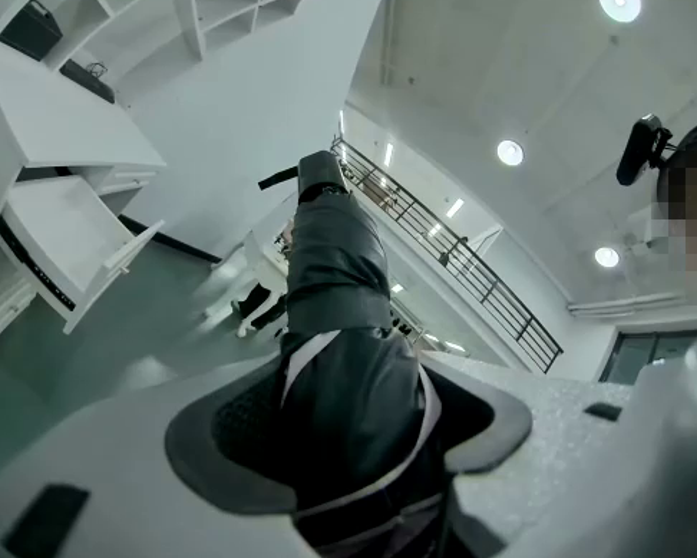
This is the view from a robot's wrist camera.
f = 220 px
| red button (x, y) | no red button in this image |
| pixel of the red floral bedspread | not in the image |
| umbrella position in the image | <337, 319> |
